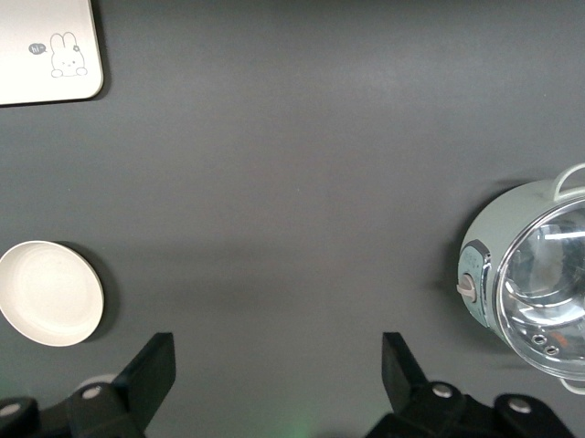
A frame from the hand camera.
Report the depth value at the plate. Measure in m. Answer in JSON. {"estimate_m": 0.638}
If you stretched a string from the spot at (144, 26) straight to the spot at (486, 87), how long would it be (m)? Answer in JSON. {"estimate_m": 0.510}
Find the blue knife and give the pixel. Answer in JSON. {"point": null}
